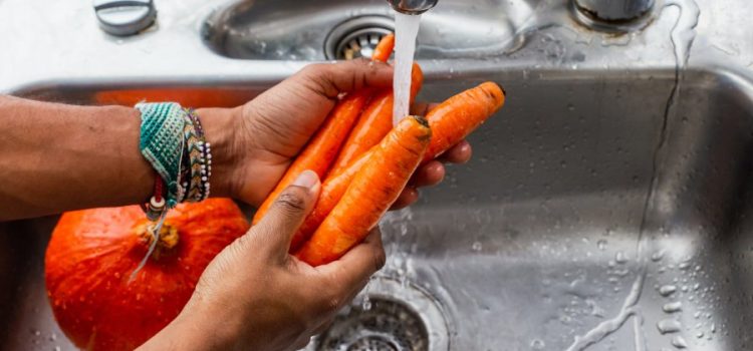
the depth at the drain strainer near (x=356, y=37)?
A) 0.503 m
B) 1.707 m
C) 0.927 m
C
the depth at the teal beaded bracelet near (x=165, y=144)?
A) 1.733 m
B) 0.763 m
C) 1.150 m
B
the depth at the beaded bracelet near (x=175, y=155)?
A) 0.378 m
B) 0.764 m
B
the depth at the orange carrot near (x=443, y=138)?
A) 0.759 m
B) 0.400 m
A
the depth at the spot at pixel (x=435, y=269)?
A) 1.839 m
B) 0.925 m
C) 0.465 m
B
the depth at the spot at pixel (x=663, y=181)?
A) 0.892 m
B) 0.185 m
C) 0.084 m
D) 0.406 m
A
